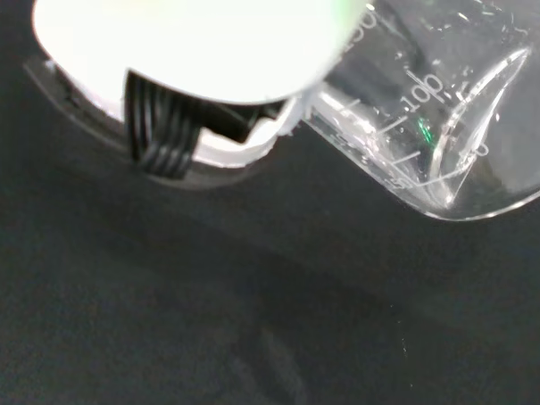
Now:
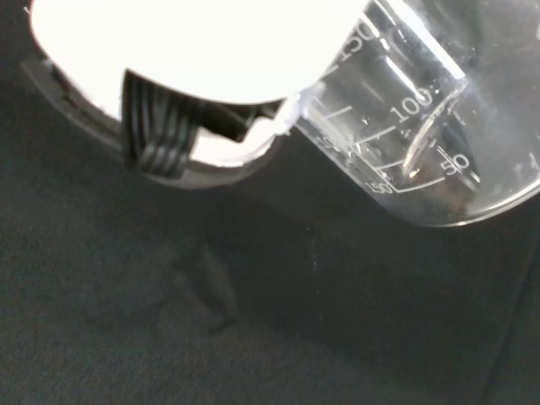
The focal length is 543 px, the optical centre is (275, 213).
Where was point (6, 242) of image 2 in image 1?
[45, 316]
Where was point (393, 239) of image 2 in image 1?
[494, 311]
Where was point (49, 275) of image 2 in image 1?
[86, 351]
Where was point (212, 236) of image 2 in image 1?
[262, 308]
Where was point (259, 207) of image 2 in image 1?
[315, 273]
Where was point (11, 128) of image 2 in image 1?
[55, 203]
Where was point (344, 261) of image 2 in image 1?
[431, 339]
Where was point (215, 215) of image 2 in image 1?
[264, 284]
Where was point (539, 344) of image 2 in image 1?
out of view
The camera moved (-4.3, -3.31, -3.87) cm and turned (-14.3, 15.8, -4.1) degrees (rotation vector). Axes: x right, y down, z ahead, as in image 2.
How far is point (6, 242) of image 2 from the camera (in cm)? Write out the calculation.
Same point in image 1: (45, 316)
Lens distortion: small
Corrected for the turn = (45, 316) rotated by (14.3, -15.8, 4.1) degrees = (-159, 159)
Disparity in x = -159 - 6 = -165 px
Pixels from centre = -159 - 275 = -434 px
Depth = (focal length · move right - pixels from centre · move ahead) / disparity = (543 · (-4.3) - (-434) · (-3.87)) / (-165) = (-2334.9 - 1679.58) / (-165) = -4014.48 / (-165) = 24.3 cm
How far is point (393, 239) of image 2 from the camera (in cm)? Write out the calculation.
Same point in image 1: (494, 311)
Lens distortion: small
Corrected for the turn = (494, 311) rotated by (14.3, -15.8, 4.1) degrees = (329, 181)
Disparity in x = 329 - 393 = -64 px
Pixels from centre = 329 - 275 = 54 px
Depth = (focal length · move right - pixels from centre · move ahead) / disparity = (543 · (-4.3) - 54 · (-3.87)) / (-64) = (-2334.9 - (-208.98)) / (-64) = -2125.92 / (-64) = 33.2 cm
